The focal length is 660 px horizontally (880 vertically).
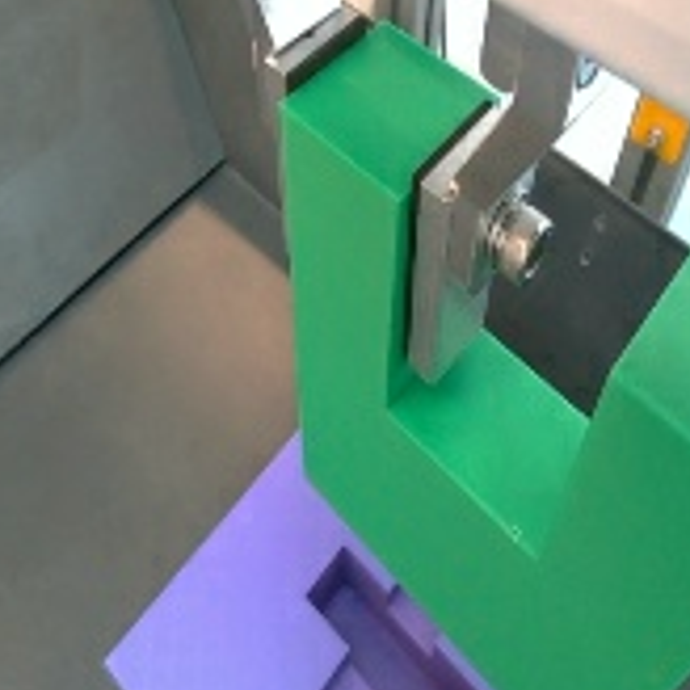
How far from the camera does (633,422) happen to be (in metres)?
0.10

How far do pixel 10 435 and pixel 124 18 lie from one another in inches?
10.92

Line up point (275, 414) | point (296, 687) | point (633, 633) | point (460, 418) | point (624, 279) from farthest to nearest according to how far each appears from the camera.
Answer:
1. point (275, 414)
2. point (624, 279)
3. point (296, 687)
4. point (460, 418)
5. point (633, 633)

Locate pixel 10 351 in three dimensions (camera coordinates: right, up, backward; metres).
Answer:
(-0.264, -0.004, -0.517)

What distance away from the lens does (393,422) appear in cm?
14.8

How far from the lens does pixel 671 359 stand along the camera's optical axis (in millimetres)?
97

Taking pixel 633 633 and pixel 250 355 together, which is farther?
pixel 250 355

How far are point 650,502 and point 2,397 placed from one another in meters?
0.51

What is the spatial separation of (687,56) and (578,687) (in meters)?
0.11

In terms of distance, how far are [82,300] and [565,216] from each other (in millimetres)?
380

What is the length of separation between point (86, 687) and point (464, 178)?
0.39 metres

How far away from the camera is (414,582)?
0.18 meters

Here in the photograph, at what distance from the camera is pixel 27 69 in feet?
1.74

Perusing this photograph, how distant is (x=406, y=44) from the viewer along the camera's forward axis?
0.449ft

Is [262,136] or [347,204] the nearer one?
[347,204]

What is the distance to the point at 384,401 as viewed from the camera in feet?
0.48

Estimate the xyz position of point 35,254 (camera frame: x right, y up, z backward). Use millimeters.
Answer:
(-247, 54, -528)

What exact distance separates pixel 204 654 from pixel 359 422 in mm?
244

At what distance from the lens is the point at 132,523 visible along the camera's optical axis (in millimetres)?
452

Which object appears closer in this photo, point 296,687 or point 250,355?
point 296,687

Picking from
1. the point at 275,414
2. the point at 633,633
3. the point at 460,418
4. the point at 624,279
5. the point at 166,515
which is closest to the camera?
the point at 633,633

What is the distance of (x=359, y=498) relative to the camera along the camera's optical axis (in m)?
0.18

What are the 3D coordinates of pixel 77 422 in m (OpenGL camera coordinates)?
(-0.201, -0.045, -0.490)
